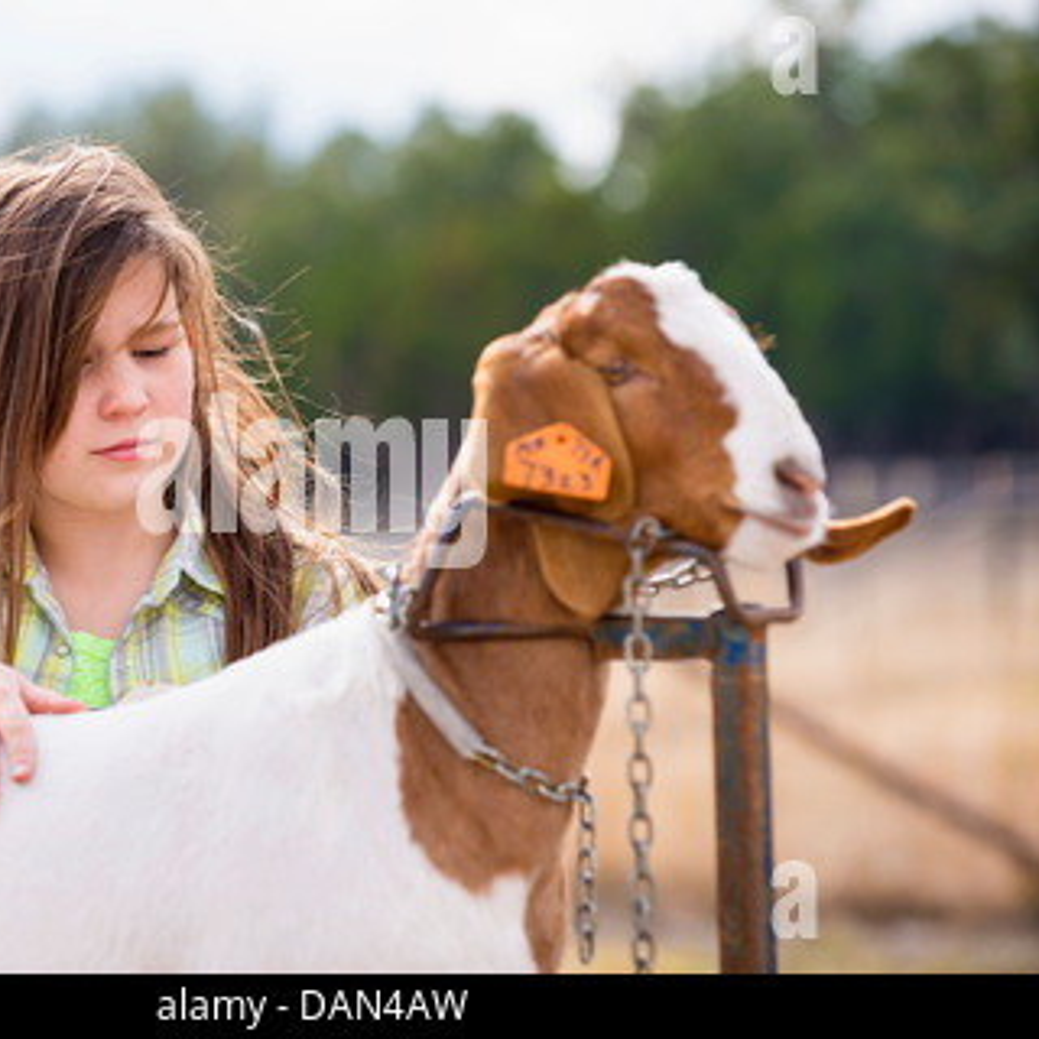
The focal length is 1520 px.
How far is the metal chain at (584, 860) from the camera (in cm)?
225.2
